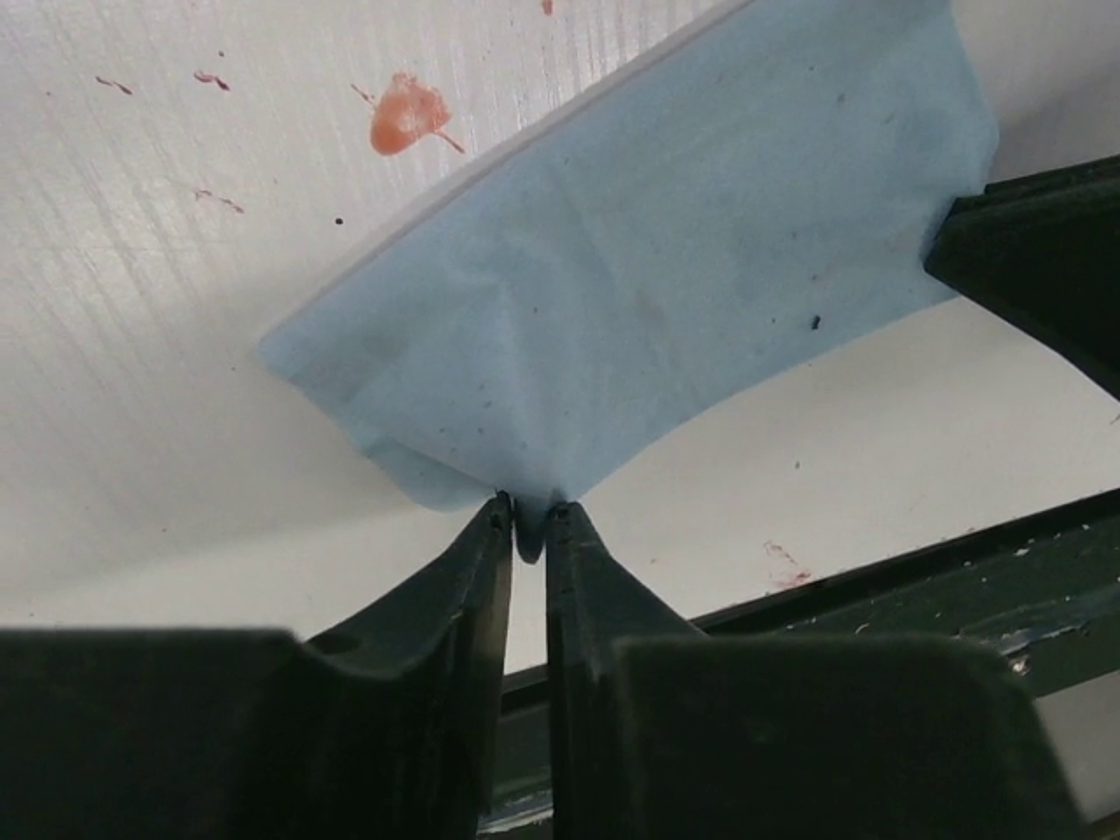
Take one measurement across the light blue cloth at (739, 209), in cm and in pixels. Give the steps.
Real size ≈ 13.9 cm
Opposite edges: (340, 423), (975, 83)
Size in pixels = √((975 − 340)² + (423 − 83)²) = 720 px
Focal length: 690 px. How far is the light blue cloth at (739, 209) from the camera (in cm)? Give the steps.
Distance = focal length × real size / size in pixels = 690 × 13.9 / 720 = 13.3 cm
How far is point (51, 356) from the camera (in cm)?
11.7
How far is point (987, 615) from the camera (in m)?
0.26
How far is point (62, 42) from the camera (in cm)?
9.3
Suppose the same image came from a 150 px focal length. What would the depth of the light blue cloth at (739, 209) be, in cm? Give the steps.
Distance = focal length × real size / size in pixels = 150 × 13.9 / 720 = 2.9 cm
